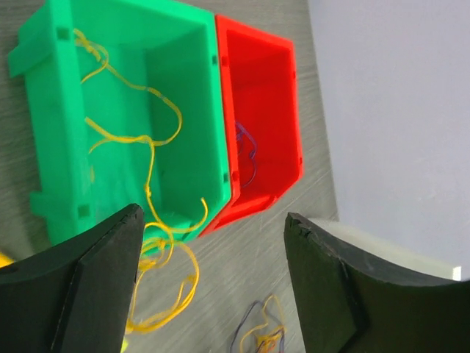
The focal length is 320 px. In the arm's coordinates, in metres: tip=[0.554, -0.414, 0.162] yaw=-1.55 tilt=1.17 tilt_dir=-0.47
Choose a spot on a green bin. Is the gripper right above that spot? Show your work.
Green bin: at (156, 33)
Where the gripper would land: (83, 211)
Offset right in the picture ≈ 0.024 m
Offset up in the picture ≈ 0.129 m
Picture right, in the arm's axes = (cos(yaw), sin(yaw)) = (cos(-1.55), sin(-1.55)) = (0.021, -1.000)
Picture up, in the arm's axes = (-sin(yaw), cos(yaw)) = (1.000, 0.021)
Move = offset right × picture right + offset up × picture up = 0.024 × (0.021, -1.000) + 0.129 × (1.000, 0.021) = (0.130, -0.021) m
Target = tip + move = (0.554, -0.414) + (0.130, -0.021) = (0.684, -0.435) m
Distance to move = √(0.130² + (-0.021)²) = 0.132 m
Lined up (within 0.02 m)? 0.132 ≥ 0.02, so no
